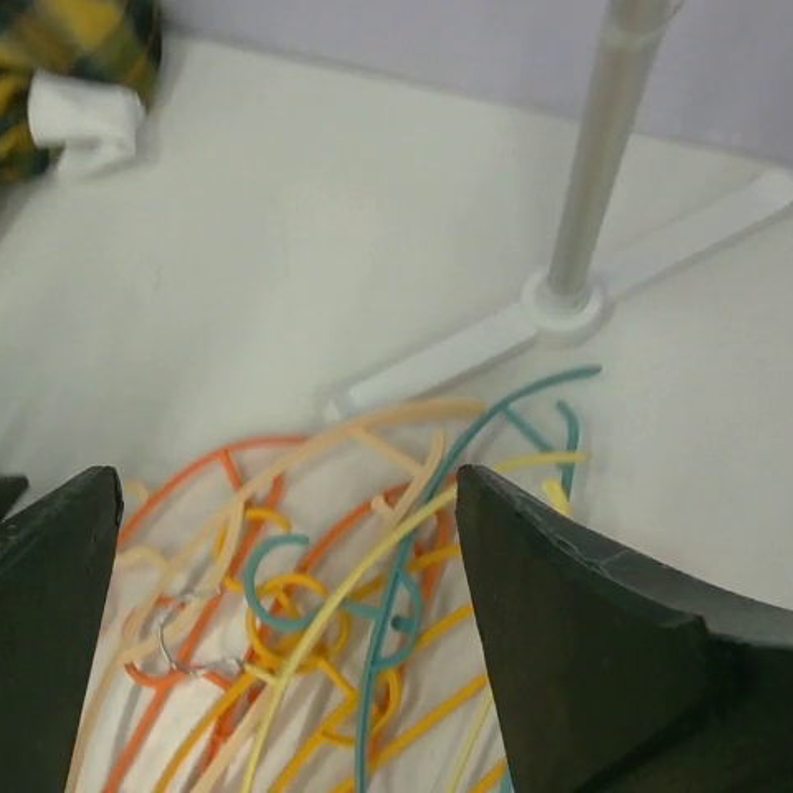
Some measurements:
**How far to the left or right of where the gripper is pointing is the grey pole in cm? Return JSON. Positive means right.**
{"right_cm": 14}

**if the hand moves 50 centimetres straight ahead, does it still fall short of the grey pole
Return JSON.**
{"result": false}

